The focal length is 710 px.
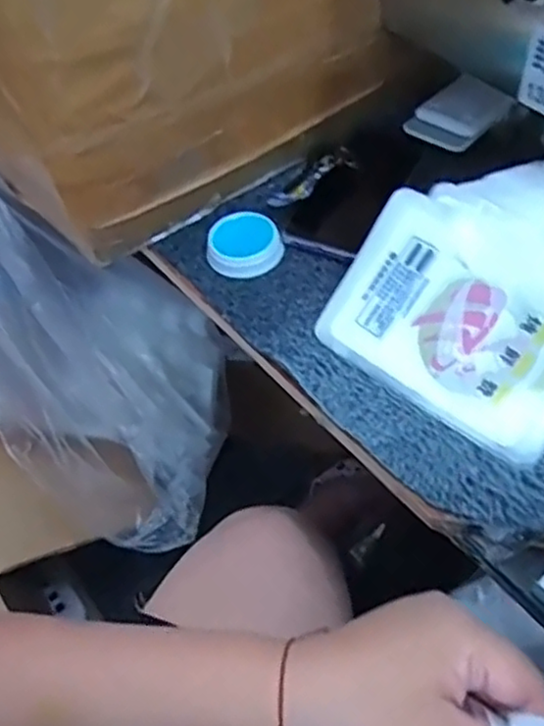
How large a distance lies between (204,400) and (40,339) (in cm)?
21.1

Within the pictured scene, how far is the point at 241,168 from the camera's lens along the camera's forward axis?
613 millimetres

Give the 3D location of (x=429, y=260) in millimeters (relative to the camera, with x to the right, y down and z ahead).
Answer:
(115, -74, 513)

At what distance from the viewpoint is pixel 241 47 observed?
21.03 inches

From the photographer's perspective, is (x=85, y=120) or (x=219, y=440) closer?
(x=85, y=120)

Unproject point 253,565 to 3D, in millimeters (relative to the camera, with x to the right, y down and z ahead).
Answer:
(-15, 163, 565)

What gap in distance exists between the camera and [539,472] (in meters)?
0.451

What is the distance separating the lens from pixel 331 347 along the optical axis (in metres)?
0.525

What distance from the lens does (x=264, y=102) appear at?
577mm

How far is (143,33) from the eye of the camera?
0.493 meters

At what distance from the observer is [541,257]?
49.5 centimetres

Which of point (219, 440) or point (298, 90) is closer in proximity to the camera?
point (298, 90)

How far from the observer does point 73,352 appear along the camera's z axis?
79.3 cm

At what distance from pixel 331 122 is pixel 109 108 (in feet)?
0.678

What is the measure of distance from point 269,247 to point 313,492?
1.832 ft

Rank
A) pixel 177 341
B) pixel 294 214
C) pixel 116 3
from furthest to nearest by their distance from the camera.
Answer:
pixel 177 341, pixel 294 214, pixel 116 3

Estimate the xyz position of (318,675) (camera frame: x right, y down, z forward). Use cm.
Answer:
(2.1, 14.1, 31.5)

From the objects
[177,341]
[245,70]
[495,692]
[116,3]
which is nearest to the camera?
[495,692]

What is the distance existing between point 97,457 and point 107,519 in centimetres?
7.2

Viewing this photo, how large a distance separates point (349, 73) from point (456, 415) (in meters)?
0.310

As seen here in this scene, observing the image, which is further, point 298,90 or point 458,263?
point 298,90

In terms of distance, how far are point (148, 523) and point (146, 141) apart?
44.6 centimetres

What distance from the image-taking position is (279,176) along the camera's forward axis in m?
0.647
